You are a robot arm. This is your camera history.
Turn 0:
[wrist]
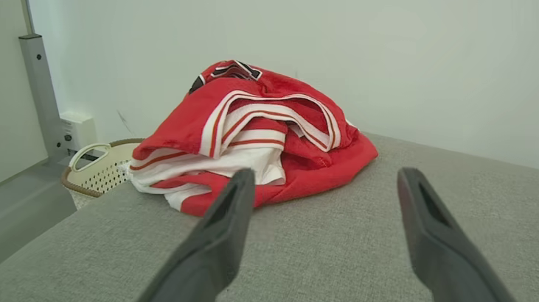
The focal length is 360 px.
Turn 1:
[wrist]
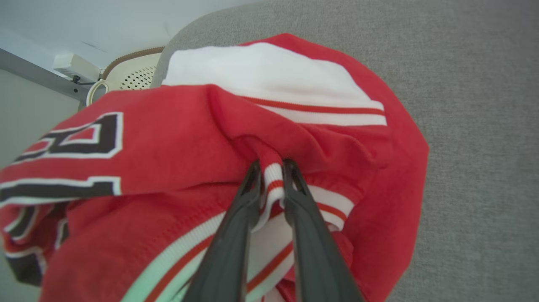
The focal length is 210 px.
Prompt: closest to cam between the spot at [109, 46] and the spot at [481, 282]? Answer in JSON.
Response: {"result": "spot at [481, 282]"}

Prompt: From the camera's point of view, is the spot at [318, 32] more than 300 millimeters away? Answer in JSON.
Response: {"result": false}

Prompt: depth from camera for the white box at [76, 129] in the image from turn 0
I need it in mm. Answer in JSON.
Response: {"result_mm": 902}

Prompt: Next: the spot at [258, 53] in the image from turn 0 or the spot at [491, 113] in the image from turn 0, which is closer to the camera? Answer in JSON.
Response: {"result": "spot at [491, 113] in the image from turn 0"}

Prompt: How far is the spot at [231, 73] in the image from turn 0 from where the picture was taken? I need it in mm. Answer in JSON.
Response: {"result_mm": 384}

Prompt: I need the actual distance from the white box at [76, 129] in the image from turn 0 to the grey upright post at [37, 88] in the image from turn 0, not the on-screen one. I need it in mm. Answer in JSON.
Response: {"result_mm": 117}

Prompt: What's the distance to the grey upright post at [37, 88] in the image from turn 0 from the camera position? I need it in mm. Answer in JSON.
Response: {"result_mm": 841}

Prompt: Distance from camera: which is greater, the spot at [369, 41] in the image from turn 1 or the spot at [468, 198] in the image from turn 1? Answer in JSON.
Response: {"result": "spot at [369, 41] in the image from turn 1"}

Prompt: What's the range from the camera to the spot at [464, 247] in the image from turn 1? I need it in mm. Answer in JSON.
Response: {"result_mm": 106}

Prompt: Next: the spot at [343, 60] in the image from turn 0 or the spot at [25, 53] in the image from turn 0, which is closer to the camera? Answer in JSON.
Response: {"result": "spot at [343, 60] in the image from turn 0"}

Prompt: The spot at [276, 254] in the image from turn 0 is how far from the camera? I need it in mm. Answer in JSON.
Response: {"result_mm": 281}

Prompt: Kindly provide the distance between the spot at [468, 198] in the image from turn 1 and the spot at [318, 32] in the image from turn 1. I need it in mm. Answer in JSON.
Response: {"result_mm": 160}

